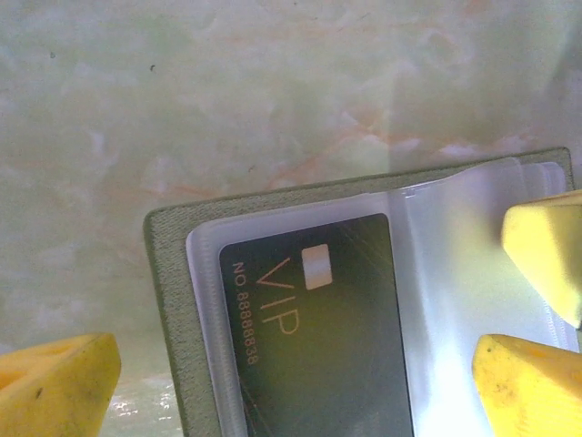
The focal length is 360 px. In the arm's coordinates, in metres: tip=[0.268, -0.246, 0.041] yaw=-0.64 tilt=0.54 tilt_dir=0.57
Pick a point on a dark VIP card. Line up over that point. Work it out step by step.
Dark VIP card: at (318, 345)
Spot straight below the gripper: (289, 321)
Offset right in the image ≈ 0.010 m
Offset up in the image ≈ -0.008 m
Image right, in the arm's axes = (cos(yaw), sin(yaw)) = (cos(-0.64), sin(-0.64)) = (0.802, -0.597)
Image up, in the arm's axes = (-sin(yaw), cos(yaw)) = (0.597, 0.802)
Move = offset right · image right + offset up · image up = 0.010 · (0.802, -0.597) + (-0.008) · (0.597, 0.802) = (0.003, -0.012) m
Goal = tip + move = (0.268, -0.246) + (0.003, -0.012) = (0.271, -0.258) m
Length of the move = √(0.003² + (-0.012)²) = 0.012 m
Lined up to begin with (within 0.02 m)? 0.012 < 0.02, so yes
